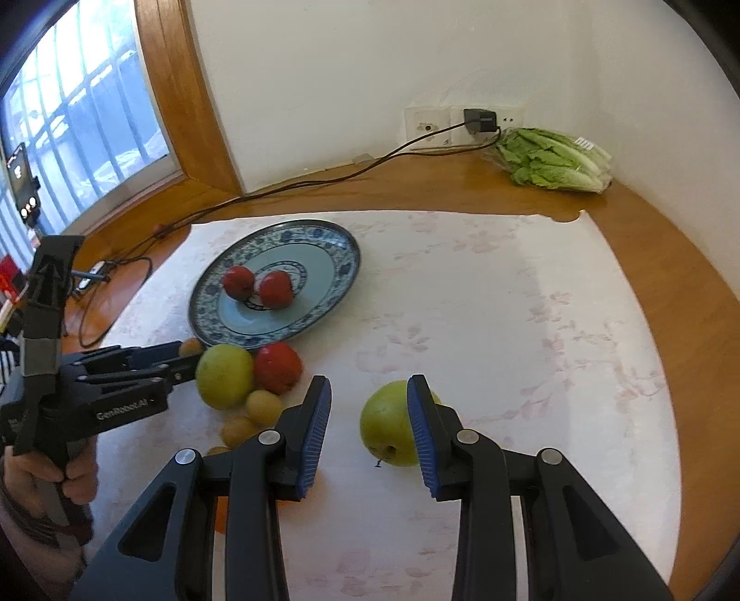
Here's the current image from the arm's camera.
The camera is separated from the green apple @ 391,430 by 12.3 cm.
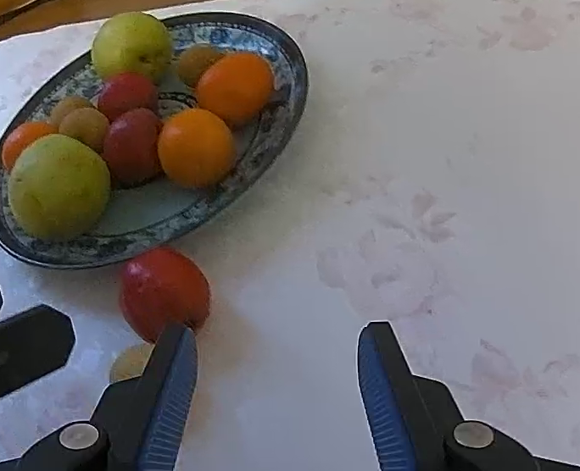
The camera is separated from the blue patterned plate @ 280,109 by 23.2 cm.
